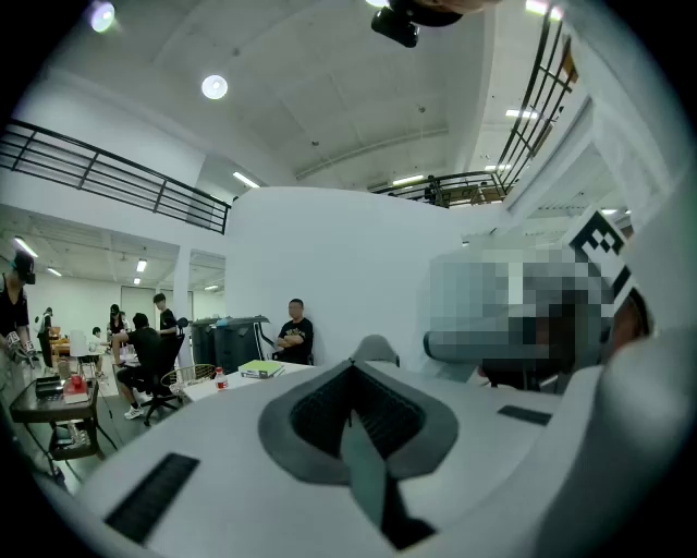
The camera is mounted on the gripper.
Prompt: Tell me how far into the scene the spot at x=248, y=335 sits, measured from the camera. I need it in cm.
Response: 168.3

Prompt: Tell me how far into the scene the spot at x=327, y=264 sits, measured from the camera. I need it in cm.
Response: 202.5

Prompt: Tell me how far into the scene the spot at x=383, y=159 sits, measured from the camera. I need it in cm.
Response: 505.5

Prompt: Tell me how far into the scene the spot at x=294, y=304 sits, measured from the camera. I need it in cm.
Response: 189.3

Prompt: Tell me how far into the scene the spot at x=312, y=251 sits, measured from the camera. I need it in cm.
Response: 213.3

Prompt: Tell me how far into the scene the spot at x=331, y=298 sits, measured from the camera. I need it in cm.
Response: 194.8

